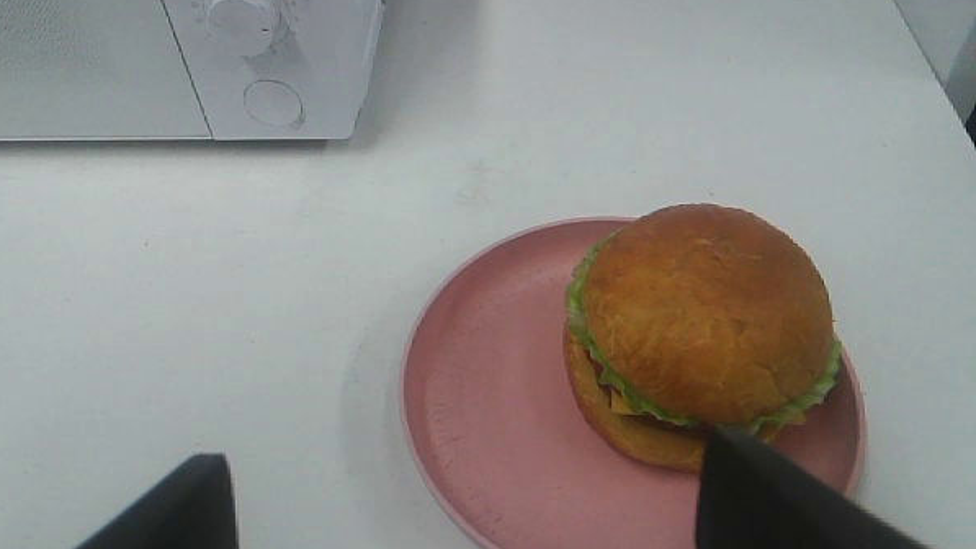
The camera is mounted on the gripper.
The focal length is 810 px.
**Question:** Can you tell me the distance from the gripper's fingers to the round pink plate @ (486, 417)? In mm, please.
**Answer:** It measures 290 millimetres.

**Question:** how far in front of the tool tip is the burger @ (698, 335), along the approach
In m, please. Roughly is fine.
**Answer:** I'd say 0.19 metres.

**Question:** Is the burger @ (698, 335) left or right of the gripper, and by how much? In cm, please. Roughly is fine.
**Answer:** I'd say 10 centimetres to the right.

